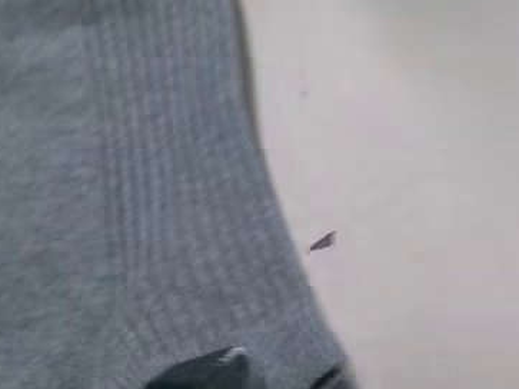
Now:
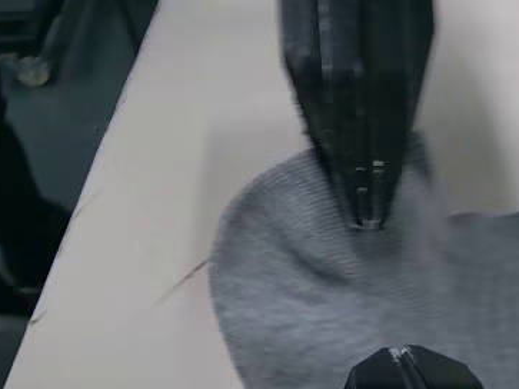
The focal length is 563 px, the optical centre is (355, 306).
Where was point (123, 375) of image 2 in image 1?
out of view
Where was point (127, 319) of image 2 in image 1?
out of view
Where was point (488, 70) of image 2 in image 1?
out of view
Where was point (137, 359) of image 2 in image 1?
out of view
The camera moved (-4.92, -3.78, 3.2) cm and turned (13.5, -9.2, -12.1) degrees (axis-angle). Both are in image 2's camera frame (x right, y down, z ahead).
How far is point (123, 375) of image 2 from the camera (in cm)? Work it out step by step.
Same point in image 1: out of view, so can't triangulate
Depth by eye ≈ 13.0 cm
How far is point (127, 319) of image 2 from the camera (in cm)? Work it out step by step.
Same point in image 1: out of view, so can't triangulate
Depth by eye ≈ 13.8 cm
